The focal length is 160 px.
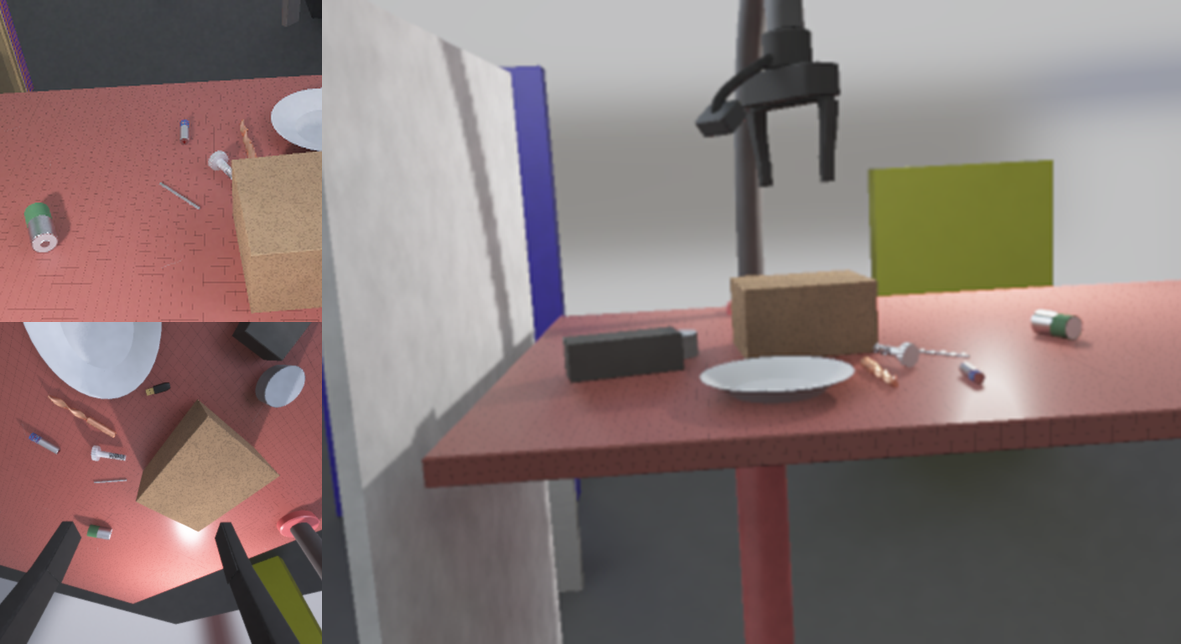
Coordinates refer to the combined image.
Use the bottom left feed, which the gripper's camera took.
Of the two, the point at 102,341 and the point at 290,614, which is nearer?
the point at 102,341

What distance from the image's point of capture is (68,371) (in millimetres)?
230

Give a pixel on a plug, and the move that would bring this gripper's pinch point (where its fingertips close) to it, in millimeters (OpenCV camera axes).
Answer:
[158, 388], offset (6, -174, 129)

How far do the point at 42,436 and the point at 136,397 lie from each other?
0.658ft

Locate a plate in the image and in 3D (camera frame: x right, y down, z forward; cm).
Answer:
(98,354), at (-8.8, -18.0, 22.6)

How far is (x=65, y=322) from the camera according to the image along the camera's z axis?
0.682 feet

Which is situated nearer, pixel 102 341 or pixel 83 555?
pixel 102 341

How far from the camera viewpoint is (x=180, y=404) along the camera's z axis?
265 mm

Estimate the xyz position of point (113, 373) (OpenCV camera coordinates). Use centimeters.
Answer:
(-7.0, -16.0, 23.6)

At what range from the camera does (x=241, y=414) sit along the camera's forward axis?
269 mm

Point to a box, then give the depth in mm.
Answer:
(202,471), 232 mm

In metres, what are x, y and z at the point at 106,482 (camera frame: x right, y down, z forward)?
(-0.127, -0.001, 0.374)

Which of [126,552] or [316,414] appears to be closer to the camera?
[316,414]

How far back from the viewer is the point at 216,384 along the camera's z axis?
245mm

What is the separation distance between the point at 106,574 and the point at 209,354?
30.84 inches

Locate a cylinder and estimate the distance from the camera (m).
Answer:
(280, 385), 0.215 m

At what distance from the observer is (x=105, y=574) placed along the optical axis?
2.253 feet

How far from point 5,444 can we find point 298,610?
112.32 inches

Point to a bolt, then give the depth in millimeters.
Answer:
(98, 454), 306 millimeters

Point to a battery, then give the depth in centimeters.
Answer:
(45, 442), 30.6 centimeters

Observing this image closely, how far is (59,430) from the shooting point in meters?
0.301

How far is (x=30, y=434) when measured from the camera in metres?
0.309

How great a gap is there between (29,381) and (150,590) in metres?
0.871
